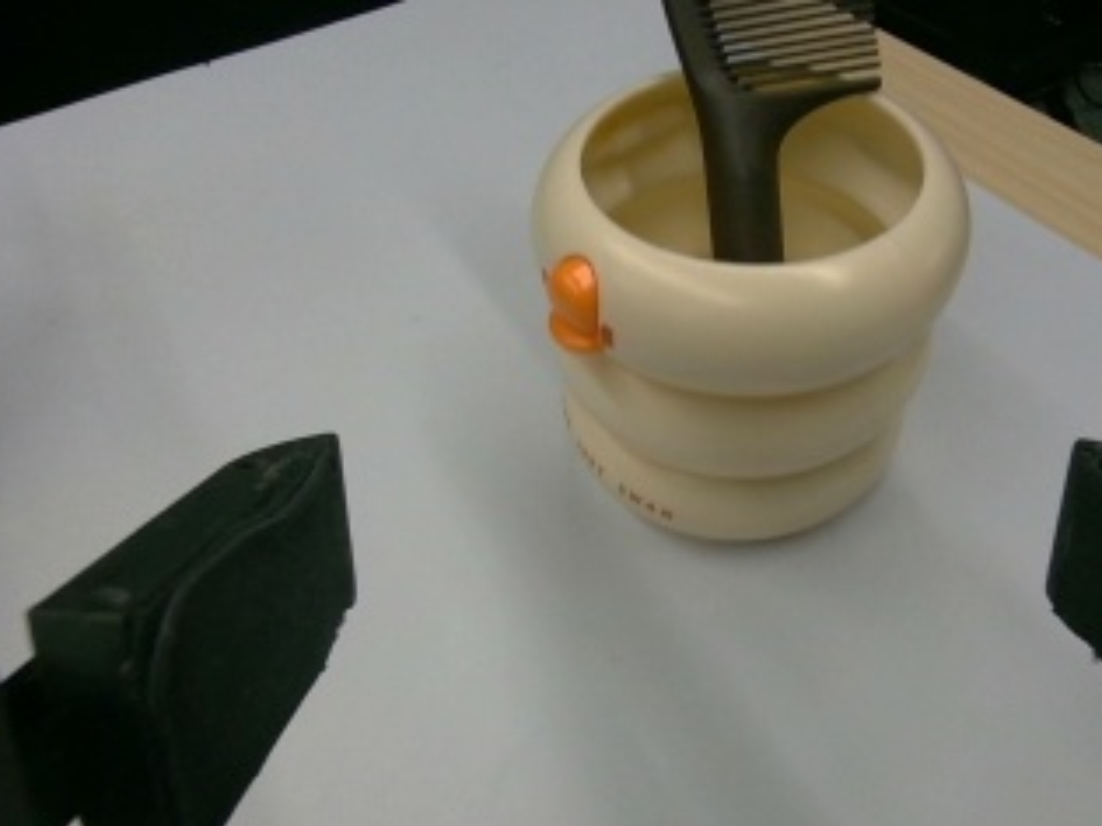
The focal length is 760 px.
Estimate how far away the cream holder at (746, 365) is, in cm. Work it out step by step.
Actual size: about 8.2 cm
Opposite edges: (552, 295), (928, 328)
Size in the image = sqrt((928 - 552)^2 + (328 - 295)^2) = 377 px
Depth = focal length * actual size / size in the image = 760 * 8.2 / 377 = 16.5 cm
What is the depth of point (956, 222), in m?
0.165
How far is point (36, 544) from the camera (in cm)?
23.5
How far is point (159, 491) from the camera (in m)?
0.245
